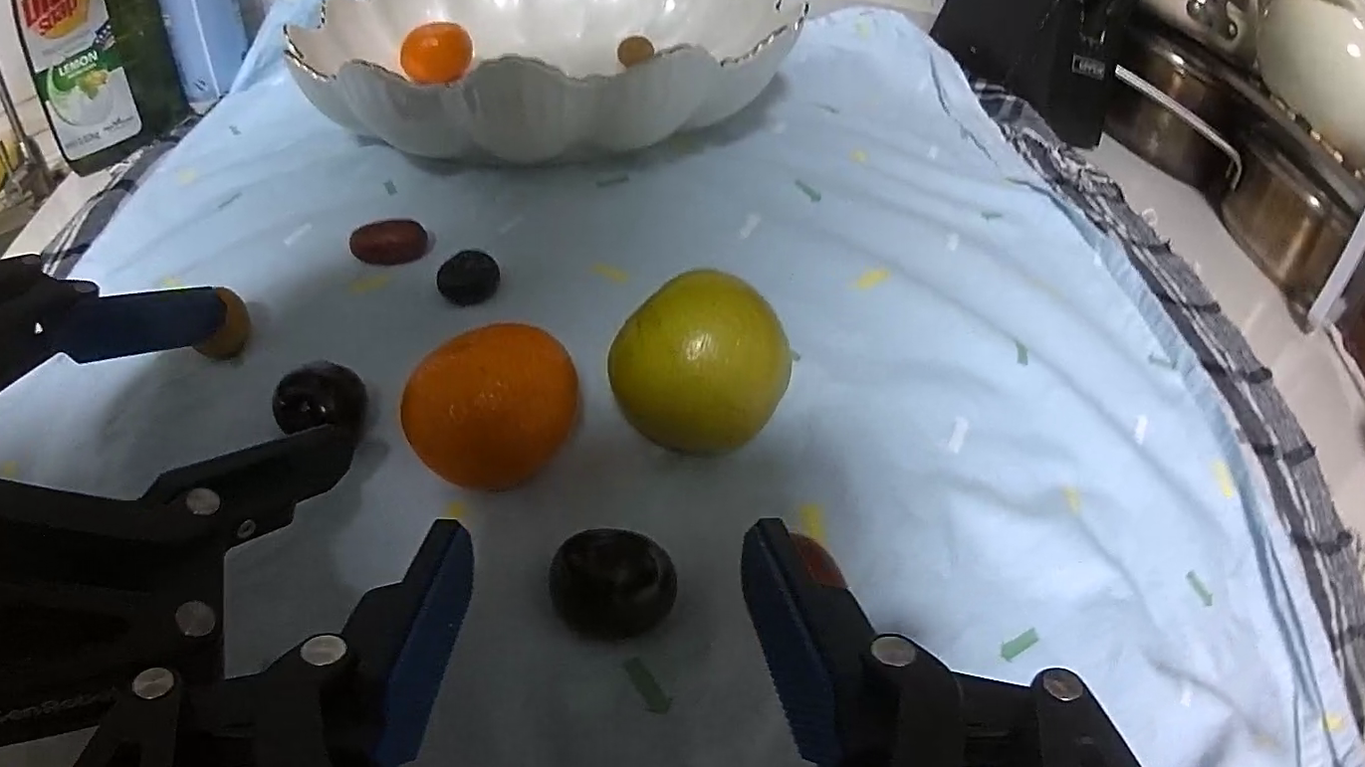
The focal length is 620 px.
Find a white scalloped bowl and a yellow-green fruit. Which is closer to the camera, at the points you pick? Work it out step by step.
White scalloped bowl: at (546, 92), depth ≈ 20.9 cm
Yellow-green fruit: at (700, 365), depth ≈ 14.6 cm
Compare the depths: 14.6 < 20.9
Answer: yellow-green fruit
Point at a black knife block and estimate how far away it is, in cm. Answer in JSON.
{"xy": [1037, 6], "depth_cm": 30.4}
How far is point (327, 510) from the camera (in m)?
0.15
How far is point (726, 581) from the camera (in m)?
0.14
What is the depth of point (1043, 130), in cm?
33.6
